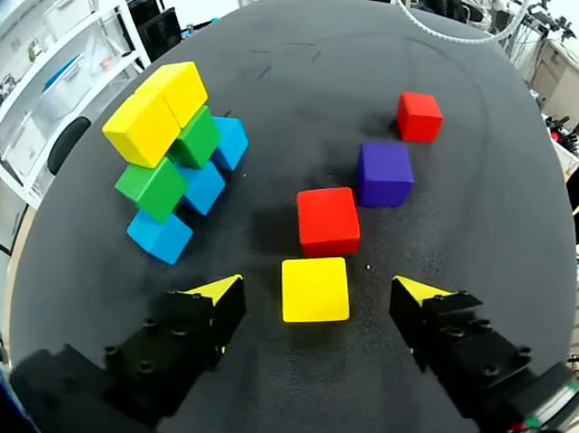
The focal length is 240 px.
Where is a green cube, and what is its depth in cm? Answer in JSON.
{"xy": [155, 189], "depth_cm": 10.7}
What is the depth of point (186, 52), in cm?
33.6
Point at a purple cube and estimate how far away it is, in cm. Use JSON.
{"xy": [386, 180], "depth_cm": 13.2}
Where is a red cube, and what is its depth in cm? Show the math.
Position in the image: (329, 228)
Edges: (299, 225), (357, 220)
Size in the image = √((357 − 299)² + (225 − 220)²) = 58 px
Real size ≈ 3.0 cm
Depth = focal length × real size / size in the image = 240 × 3.0 / 58 = 12.4 cm
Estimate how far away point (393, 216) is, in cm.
15.3
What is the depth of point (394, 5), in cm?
44.3
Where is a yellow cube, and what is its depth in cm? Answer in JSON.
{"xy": [314, 284], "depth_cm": 10.4}
